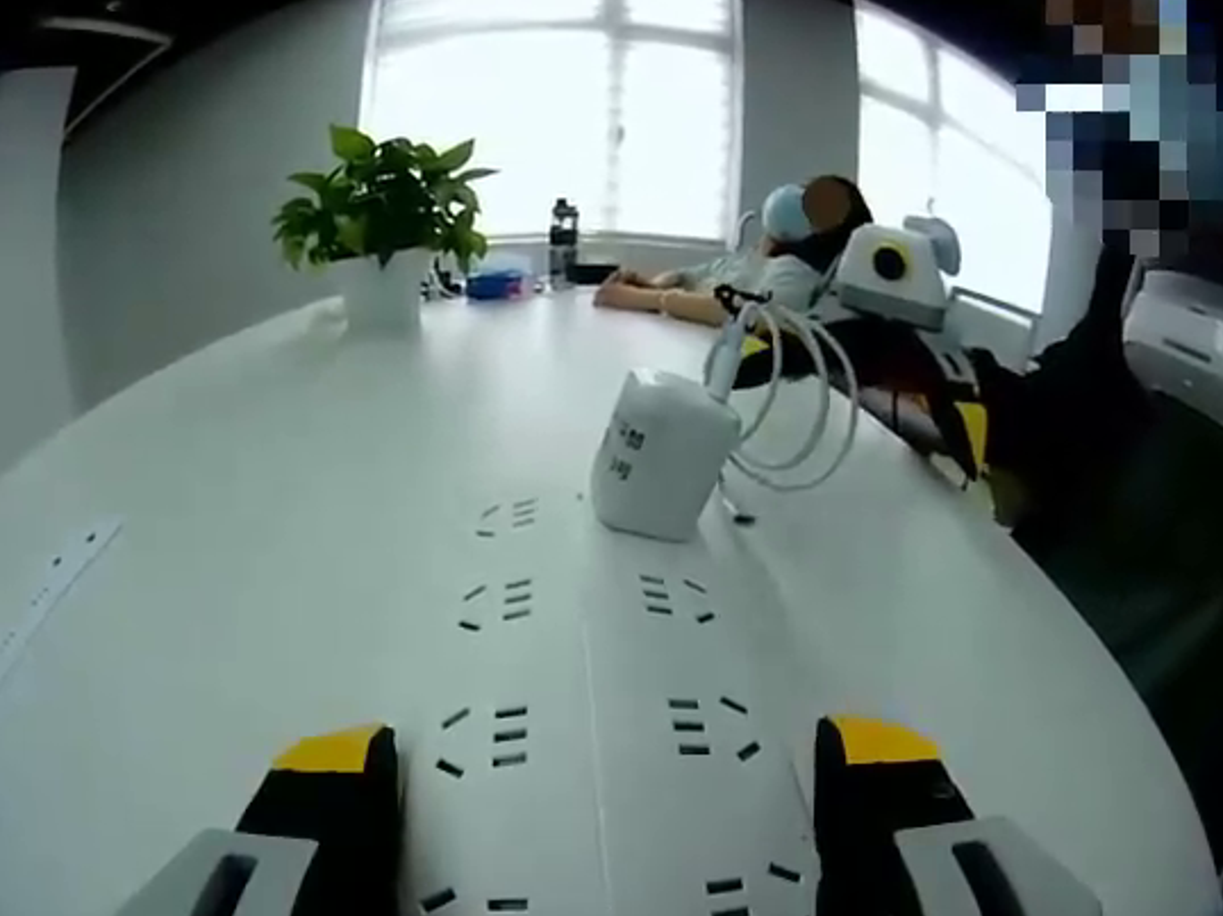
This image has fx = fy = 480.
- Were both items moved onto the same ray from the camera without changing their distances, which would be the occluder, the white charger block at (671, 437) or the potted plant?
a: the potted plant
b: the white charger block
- b
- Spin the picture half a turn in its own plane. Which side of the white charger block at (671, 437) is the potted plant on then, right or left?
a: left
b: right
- b
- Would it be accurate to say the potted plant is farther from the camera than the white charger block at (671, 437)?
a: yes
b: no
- a
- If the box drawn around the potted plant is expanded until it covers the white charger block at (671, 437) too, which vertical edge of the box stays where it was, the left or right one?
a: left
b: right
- a
